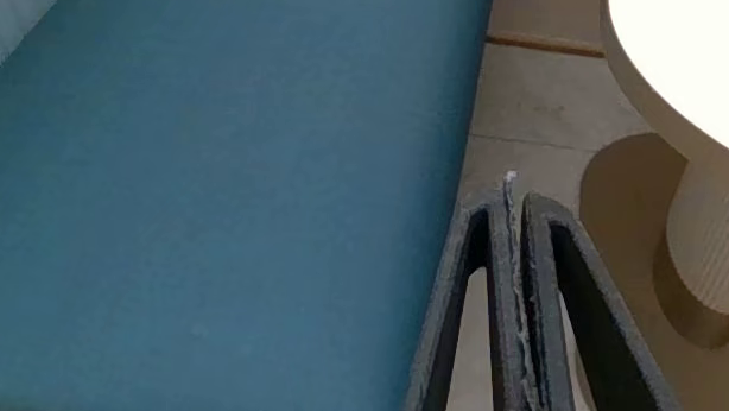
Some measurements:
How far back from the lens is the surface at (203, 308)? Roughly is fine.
roughly 0.66 m
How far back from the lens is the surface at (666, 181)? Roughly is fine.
roughly 1.38 m
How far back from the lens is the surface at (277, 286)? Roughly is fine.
roughly 0.67 m
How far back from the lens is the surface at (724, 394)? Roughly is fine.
roughly 1.10 m
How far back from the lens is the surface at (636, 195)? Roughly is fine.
roughly 1.36 m
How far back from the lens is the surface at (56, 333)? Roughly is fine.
roughly 0.64 m
